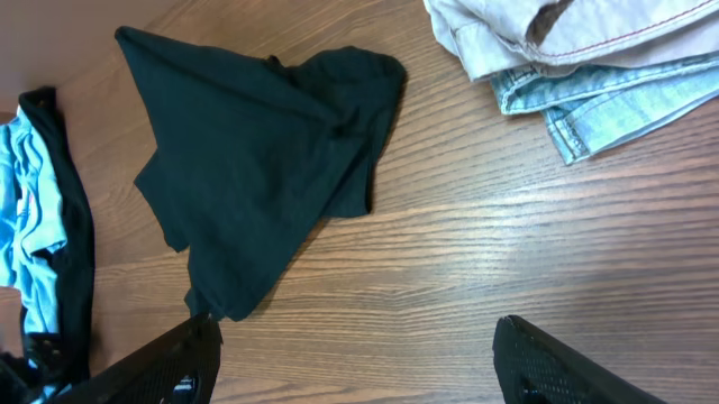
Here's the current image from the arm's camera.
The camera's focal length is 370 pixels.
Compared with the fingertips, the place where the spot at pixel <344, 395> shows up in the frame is lower.
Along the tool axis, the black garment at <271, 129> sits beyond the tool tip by 32 centimeters.
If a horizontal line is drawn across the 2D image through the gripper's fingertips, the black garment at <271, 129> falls above it.
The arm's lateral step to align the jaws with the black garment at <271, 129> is 10 centimeters to the left.
